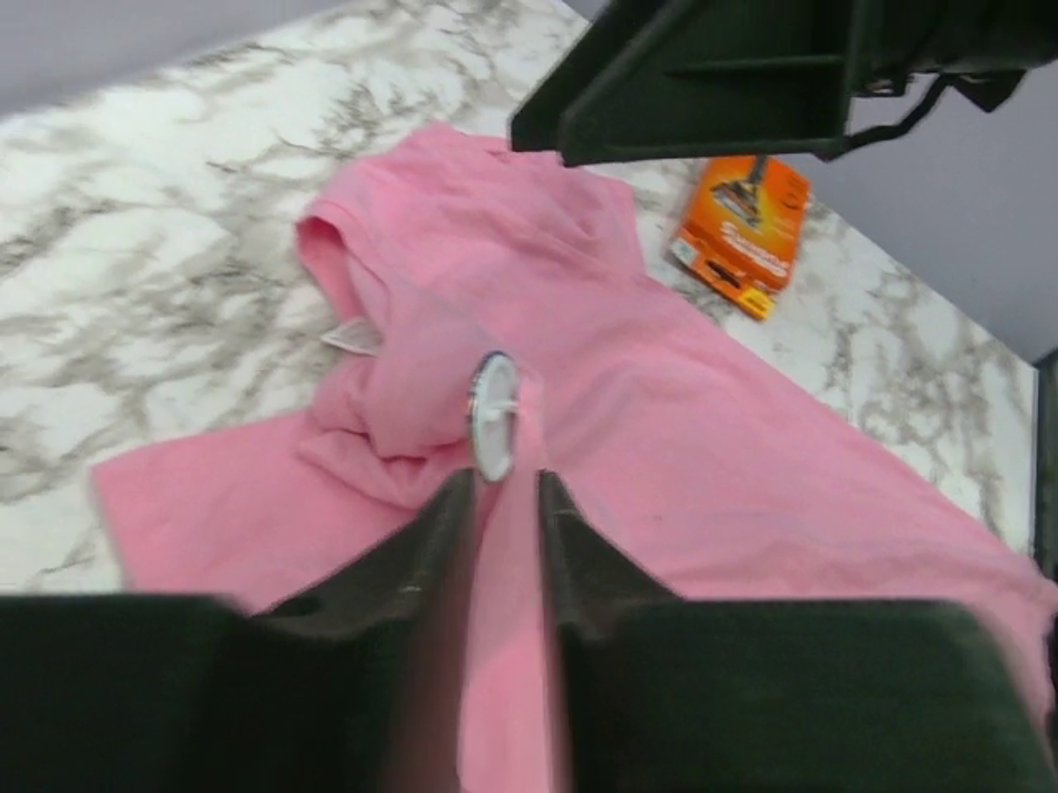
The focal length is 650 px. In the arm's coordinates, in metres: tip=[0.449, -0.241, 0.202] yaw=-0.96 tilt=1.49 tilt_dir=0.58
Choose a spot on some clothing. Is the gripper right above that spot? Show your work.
Clothing: pixel (471, 246)
Where the gripper would land: (378, 661)
Gap right in the picture ≈ 0.025 m
Gap up in the picture ≈ 0.268 m
Picture right, in the arm's axes = (cos(yaw), sin(yaw)) = (cos(-0.96), sin(-0.96)) = (0.574, -0.819)
Picture up, in the arm's axes = (-sin(yaw), cos(yaw)) = (0.819, 0.574)
Move = gap right × picture right + gap up × picture up = 0.025 × (0.574, -0.819) + 0.268 × (0.819, 0.574) = (0.234, 0.133) m
New position = tip + move = (0.449, -0.241) + (0.234, 0.133) = (0.683, -0.108) m
Length of the move = √(0.234² + 0.133²) = 0.269 m
Lined up (within 0.02 m)? 0.269 ≥ 0.02, so no
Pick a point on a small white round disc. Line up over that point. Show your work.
Small white round disc: pixel (493, 389)
Where the gripper would land: (378, 661)
Gap right in the picture ≈ 0.005 m
Gap up in the picture ≈ 0.050 m
Picture right, in the arm's axes = (cos(yaw), sin(yaw)) = (cos(-0.96), sin(-0.96)) = (0.574, -0.819)
Picture up, in the arm's axes = (-sin(yaw), cos(yaw)) = (0.819, 0.574)
Move = gap right × picture right + gap up × picture up = 0.005 × (0.574, -0.819) + 0.050 × (0.819, 0.574) = (0.044, 0.025) m
New position = tip + move = (0.449, -0.241) + (0.044, 0.025) = (0.493, -0.216) m
Length of the move = √(0.044² + 0.025²) = 0.051 m
Lined up before the move (within 0.02 m)? 0.051 ≥ 0.02, so no
